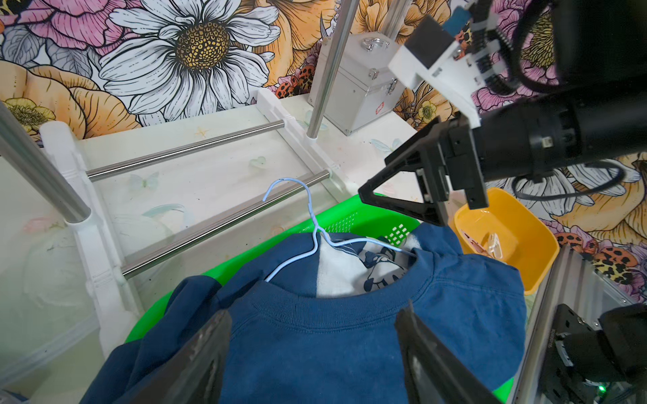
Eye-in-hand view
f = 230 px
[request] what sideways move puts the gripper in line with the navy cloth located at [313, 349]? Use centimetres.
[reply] Left by 0.3cm
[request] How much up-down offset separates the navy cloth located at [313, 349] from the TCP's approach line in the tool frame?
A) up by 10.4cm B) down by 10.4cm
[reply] B
